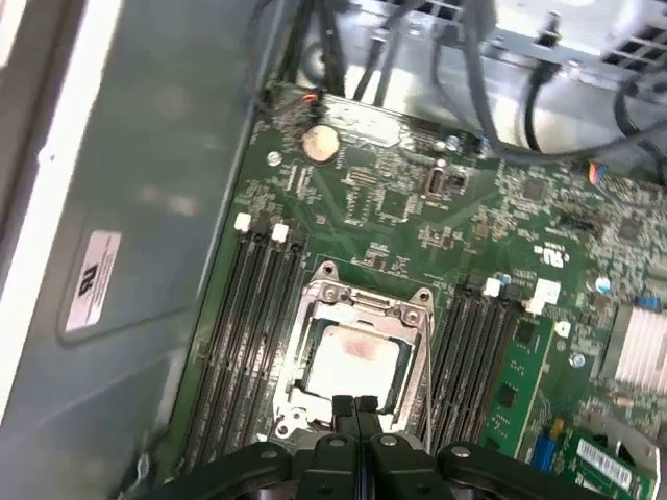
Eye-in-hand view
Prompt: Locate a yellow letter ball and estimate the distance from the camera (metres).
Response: There isn't a yellow letter ball in this view.

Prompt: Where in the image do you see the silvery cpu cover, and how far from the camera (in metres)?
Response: (314, 314), 0.225 meters

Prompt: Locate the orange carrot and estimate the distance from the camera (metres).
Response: I can't see the orange carrot here.

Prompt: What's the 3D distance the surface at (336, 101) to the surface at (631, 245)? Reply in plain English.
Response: Best guess: 0.185 meters.

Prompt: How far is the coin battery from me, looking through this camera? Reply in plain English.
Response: I'd estimate 0.227 meters.

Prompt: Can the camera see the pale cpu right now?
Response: Yes

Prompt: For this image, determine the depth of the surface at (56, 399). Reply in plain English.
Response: Close to 0.122 meters.

